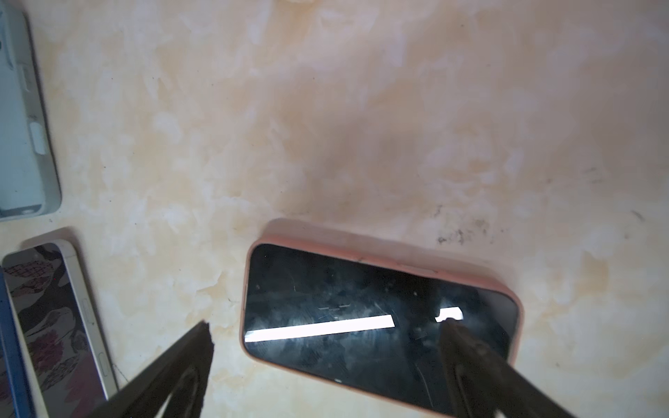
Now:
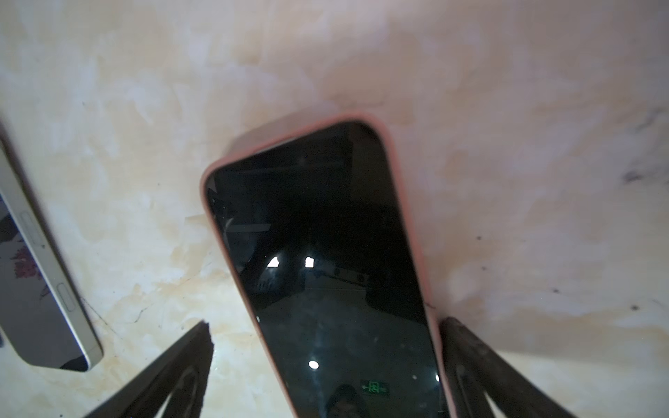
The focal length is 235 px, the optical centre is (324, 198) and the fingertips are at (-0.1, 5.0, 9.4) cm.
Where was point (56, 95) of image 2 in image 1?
[118, 220]
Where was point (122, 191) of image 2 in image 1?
[154, 276]
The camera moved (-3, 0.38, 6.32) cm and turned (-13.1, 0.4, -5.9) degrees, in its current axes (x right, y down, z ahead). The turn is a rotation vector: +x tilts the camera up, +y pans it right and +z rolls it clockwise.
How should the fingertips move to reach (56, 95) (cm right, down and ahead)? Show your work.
In image 1: (118, 220)
Lens distortion: small
With the camera's turn undone = (118, 220) rotated by (13.1, -0.4, 5.9) degrees = (113, 144)
Shift in x = 113 - 56 = 57 px
Pixels from centre = 113 - 324 = -211 px
Depth = (focal length · move right - pixels from centre · move ahead) / shift = (235 · (-3) - (-211) · 6.32) / 57 = (-705 - (-1333.52)) / 57 = 628.52 / 57 = 11.0 cm
Right of the camera ≈ -12.6 cm
Down from the camera ≈ -4.5 cm
From the fingertips = (right, down, depth) - fingertips = (-12.6, -4.5, 11.0) - (-0.1, 5.0, 9.4) = (-12.5, -9.5, 1.6) cm
If I closed now, would that point be between the fingertips? no
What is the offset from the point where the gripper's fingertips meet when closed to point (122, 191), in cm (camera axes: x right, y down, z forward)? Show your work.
In image 1: (154, 276)
Lens distortion: small
With the camera's turn undone = (154, 276) rotated by (13.1, -0.4, 5.9) degrees = (154, 203)
Shift in x = 154 - 122 = 32 px
Pixels from centre = 154 - 324 = -170 px
Depth = (focal length · move right - pixels from centre · move ahead) / shift = (235 · (-3) - (-170) · 6.32) / 32 = (-705 - (-1074.4)) / 32 = 369.4 / 32 = 11.5 cm
Right of the camera = (x - centre x) · depth / focal length = (122 - 324) · 11.5 / 235 = -9.9 cm
Down from the camera = (y - centre y) · depth / focal length = (191 - 198) · 11.5 / 235 = -0.3 cm
From the fingertips = (right, down, depth) - fingertips = (-9.9, -0.3, 11.5) - (-0.1, 5.0, 9.4) = (-9.8, -5.3, 2.1) cm
If I closed now, would that point be between the fingertips? no
